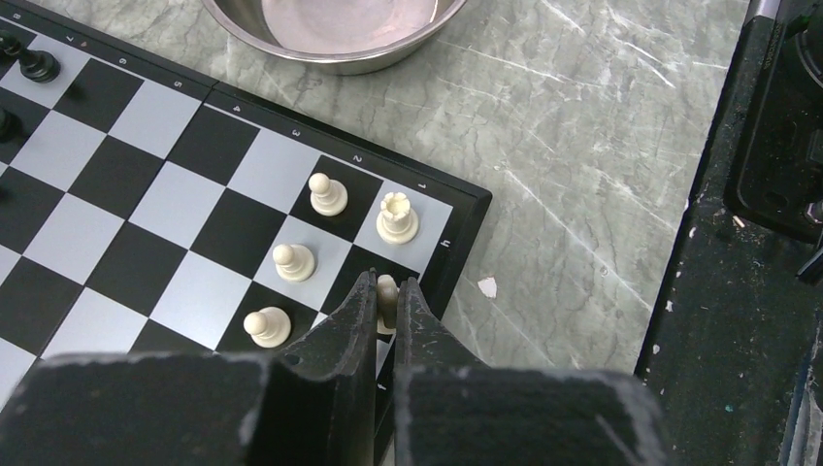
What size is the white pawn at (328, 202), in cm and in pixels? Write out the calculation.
Physical size ≈ 1.7 cm
Opposite edges: (328, 177), (328, 216)
Apparent size = 216 - 177 = 39 px
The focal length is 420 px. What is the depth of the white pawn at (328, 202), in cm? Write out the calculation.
Distance from the camera = focal length * physical size / apparent size = 420 * 1.7 / 39 = 18.3 cm
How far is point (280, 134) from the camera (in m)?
0.193
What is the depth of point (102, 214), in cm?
18.3
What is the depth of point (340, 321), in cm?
9.9
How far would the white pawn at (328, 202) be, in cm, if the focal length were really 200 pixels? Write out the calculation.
Distance from the camera = focal length * physical size / apparent size = 200 * 1.7 / 39 = 8.7 cm
